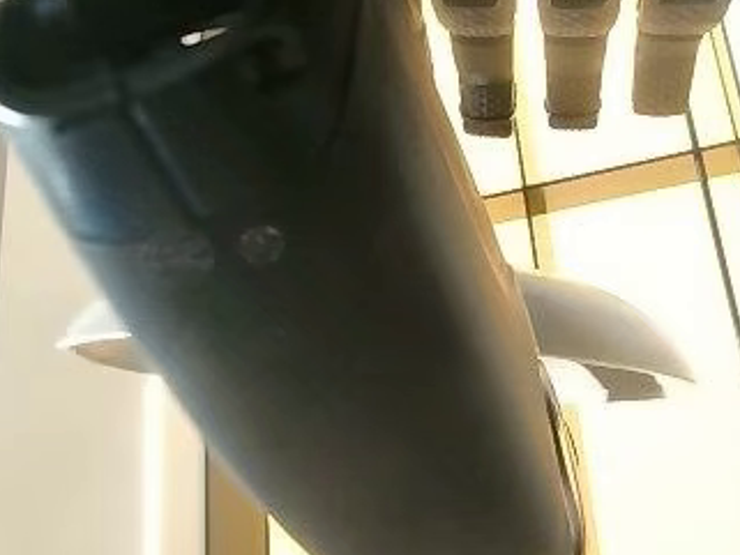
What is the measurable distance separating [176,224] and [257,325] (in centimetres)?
1.1

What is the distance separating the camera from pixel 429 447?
72 mm

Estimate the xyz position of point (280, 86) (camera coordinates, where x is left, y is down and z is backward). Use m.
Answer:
(0.006, -0.014, -0.052)

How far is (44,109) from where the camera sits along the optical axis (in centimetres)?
5.2

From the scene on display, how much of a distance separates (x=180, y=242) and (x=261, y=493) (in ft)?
0.10

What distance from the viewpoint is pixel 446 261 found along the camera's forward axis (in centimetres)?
6.4

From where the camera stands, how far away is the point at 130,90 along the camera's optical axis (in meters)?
0.05

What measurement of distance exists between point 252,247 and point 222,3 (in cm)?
1.8

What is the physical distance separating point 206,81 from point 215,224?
1.1 centimetres

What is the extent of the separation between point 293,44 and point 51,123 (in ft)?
0.06

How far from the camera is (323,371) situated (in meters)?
0.06

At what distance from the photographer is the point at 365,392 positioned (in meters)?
0.07

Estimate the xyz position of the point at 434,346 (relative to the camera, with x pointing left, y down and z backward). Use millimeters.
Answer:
(-6, 7, -66)

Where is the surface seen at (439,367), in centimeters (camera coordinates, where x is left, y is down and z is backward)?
(-0.7, 0.9, -6.7)

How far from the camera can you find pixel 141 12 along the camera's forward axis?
52 mm

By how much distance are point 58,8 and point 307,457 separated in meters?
0.04

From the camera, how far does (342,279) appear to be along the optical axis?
0.196 feet

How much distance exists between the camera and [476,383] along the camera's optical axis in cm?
7.1
